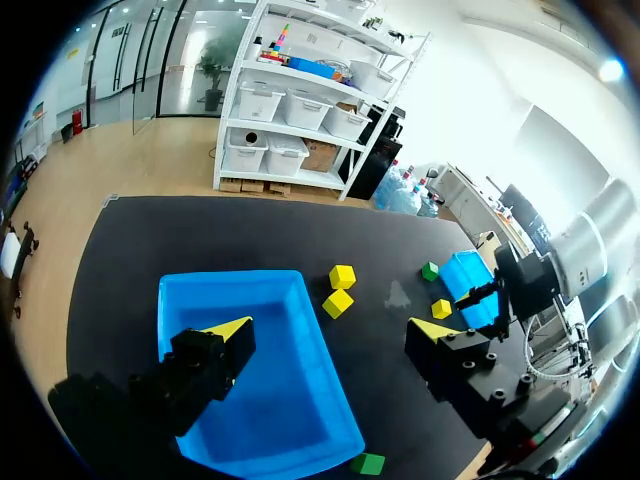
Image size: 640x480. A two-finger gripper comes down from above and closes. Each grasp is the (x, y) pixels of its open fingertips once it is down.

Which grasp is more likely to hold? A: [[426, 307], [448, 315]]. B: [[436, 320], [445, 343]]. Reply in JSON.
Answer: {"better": "A", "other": "misses"}

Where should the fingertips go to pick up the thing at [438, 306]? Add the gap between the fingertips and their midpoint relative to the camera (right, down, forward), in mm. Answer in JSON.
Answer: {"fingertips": [[435, 301], [442, 322]], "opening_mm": 51, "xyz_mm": [235, 145, 394]}

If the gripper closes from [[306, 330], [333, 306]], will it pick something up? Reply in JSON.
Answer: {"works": false, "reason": "finger_hits_object"}

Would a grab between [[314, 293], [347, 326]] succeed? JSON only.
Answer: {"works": true}

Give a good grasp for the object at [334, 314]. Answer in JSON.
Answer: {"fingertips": [[324, 294], [347, 317]]}

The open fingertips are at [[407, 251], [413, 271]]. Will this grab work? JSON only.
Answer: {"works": false, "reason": "misses"}

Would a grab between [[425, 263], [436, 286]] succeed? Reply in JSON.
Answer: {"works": true}

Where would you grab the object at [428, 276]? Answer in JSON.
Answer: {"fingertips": [[422, 262], [428, 282]]}

